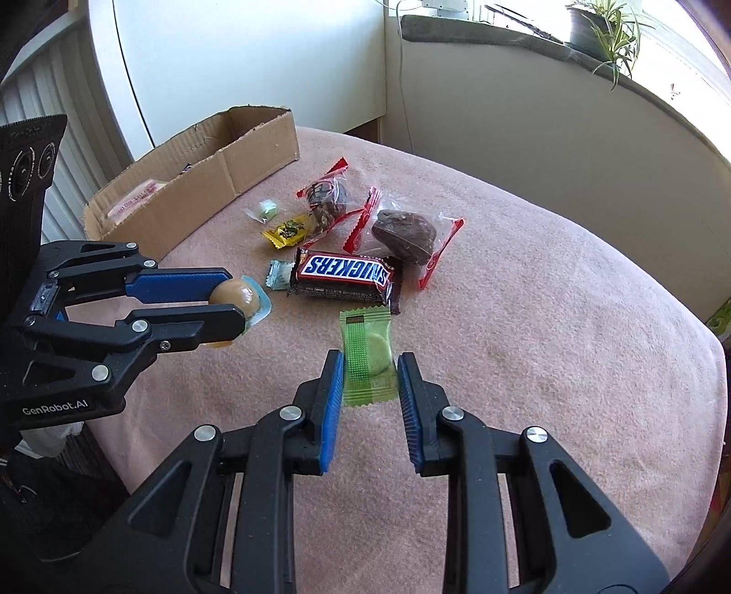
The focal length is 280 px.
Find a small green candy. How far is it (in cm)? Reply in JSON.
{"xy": [268, 210], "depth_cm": 23.4}
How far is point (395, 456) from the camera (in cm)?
12.7
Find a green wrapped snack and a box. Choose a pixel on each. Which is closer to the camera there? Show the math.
Green wrapped snack: pixel (368, 361), depth ≈ 12.1 cm
Box: pixel (201, 182), depth ≈ 21.9 cm
Compare the depths: 12.1 < 21.9
Closer: green wrapped snack
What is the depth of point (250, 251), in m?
0.22
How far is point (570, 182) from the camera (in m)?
0.49
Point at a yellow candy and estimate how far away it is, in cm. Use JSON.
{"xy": [288, 230], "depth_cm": 22.2}
